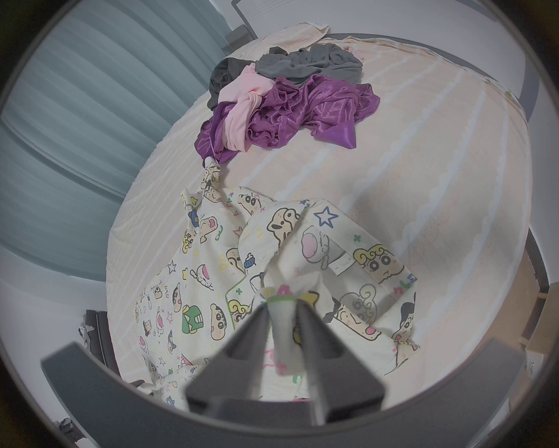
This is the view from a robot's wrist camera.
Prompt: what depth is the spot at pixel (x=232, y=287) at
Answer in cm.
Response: ~18.2 cm

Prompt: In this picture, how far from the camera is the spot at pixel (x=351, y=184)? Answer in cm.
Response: ~17.4 cm

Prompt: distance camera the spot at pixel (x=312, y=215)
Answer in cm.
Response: ~17.8 cm

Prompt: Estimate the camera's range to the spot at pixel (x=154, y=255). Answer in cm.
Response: ~32.5 cm

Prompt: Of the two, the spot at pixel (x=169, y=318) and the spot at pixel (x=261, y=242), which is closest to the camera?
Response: the spot at pixel (x=261, y=242)

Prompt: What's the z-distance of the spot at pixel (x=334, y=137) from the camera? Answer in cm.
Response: ~18.7 cm

